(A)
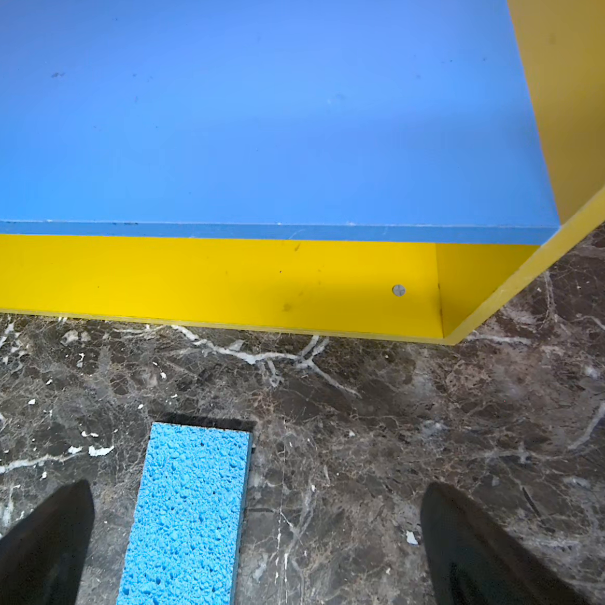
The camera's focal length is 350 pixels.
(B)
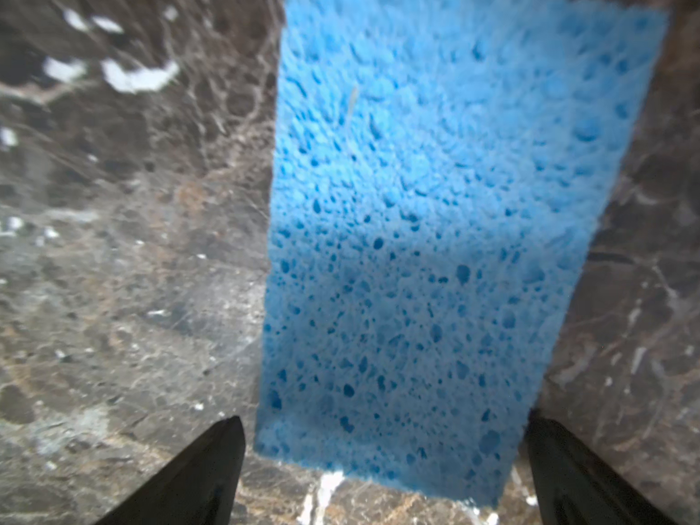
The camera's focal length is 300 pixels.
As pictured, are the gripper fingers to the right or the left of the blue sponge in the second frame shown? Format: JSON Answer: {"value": "left"}
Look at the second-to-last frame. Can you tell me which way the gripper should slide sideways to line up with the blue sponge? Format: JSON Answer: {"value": "left"}
